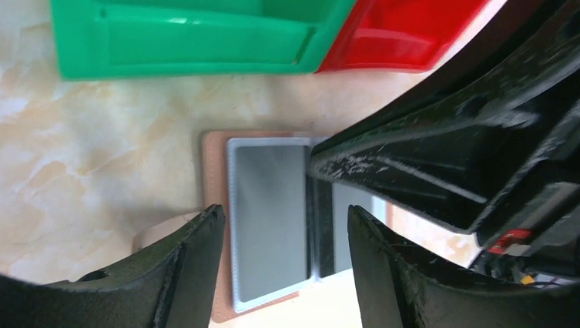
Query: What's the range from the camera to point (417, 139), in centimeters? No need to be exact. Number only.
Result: 14
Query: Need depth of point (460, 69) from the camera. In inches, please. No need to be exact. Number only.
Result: 5
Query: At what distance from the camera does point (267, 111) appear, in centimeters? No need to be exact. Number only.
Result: 20
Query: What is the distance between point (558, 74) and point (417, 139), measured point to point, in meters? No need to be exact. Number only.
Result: 0.05
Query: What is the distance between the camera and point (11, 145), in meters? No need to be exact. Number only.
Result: 0.13
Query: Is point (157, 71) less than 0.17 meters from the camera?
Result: yes
